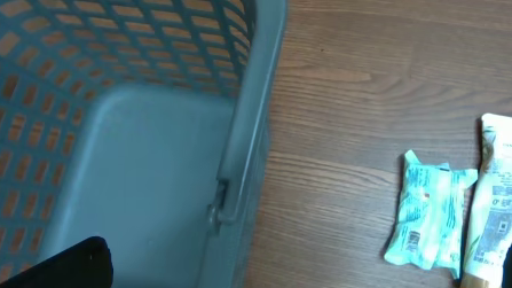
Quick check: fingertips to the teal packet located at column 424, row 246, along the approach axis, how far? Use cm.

23.2 centimetres

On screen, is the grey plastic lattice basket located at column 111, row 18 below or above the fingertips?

above

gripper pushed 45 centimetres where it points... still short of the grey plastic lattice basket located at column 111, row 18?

no

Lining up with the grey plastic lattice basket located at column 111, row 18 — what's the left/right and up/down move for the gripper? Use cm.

left: 16.8 centimetres, then up: 1.5 centimetres

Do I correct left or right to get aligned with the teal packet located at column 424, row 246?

right

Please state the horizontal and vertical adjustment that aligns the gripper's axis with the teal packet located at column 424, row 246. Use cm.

right: 13.1 centimetres, then down: 21.8 centimetres

